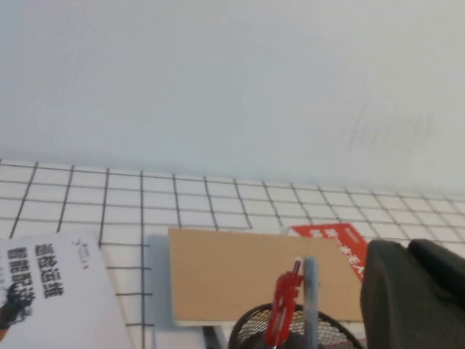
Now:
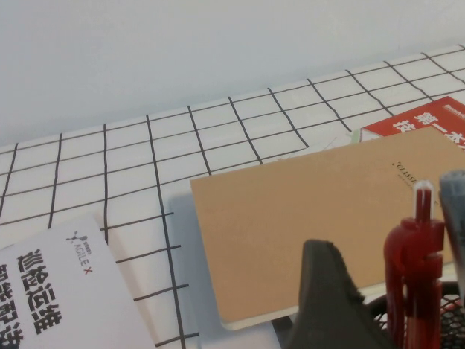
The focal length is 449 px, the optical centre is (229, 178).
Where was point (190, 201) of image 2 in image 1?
[162, 241]
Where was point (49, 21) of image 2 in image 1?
[101, 90]
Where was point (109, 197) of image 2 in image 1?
[105, 223]
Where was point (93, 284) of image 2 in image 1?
[88, 277]
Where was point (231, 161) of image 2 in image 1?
[197, 223]
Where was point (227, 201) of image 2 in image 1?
[192, 247]
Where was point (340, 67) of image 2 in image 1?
[286, 180]
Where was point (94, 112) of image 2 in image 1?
[104, 158]
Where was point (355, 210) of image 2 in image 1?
[271, 276]
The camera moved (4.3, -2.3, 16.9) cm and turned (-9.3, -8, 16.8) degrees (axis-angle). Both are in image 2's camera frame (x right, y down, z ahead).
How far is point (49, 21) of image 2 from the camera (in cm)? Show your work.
Match in image 1: (101, 90)
Lens distortion: small
Corrected for the turn = (101, 90) rotated by (9.3, 8, -16.8) degrees = (132, 49)
Parallax in x = 132 - 49 = 83 px
Pixels from centre = 132 - 229 = -97 px
Depth = (focal length · move right - pixels from centre · move ahead) / parallax = (449 · 4.3 - (-97) · 16.9) / 83 = (1930.7 - (-1639.3)) / 83 = 3570 / 83 = 43.0 cm
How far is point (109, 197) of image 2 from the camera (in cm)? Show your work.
Match in image 1: (105, 223)
Lens distortion: small
Corrected for the turn = (105, 223) rotated by (9.3, 8, -16.8) degrees = (177, 174)
Parallax in x = 177 - 109 = 68 px
Pixels from centre = 177 - 229 = -52 px
Depth = (focal length · move right - pixels from centre · move ahead) / parallax = (449 · 4.3 - (-52) · 16.9) / 68 = (1930.7 - (-878.8)) / 68 = 2809.5 / 68 = 41.3 cm
